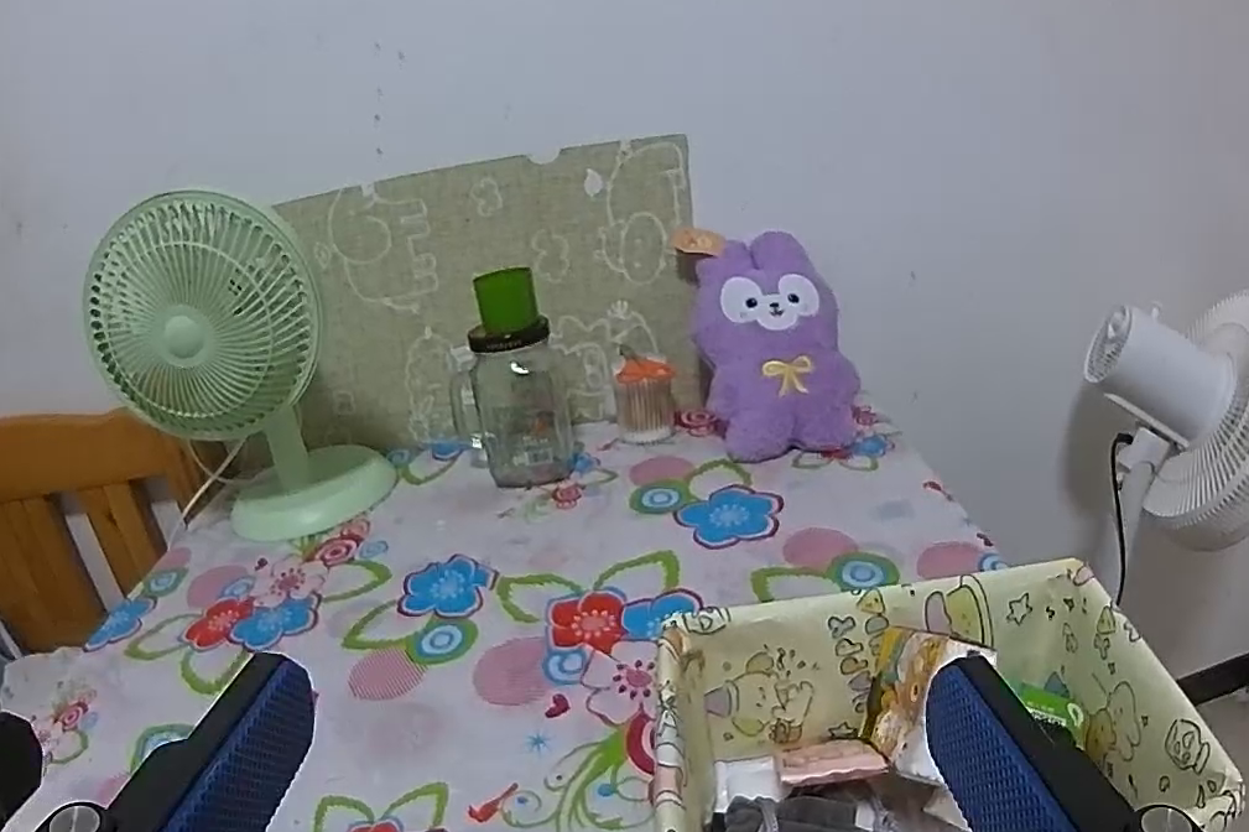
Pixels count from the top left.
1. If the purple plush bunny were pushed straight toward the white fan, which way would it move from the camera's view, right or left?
right
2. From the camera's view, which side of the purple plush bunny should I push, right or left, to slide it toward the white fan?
left
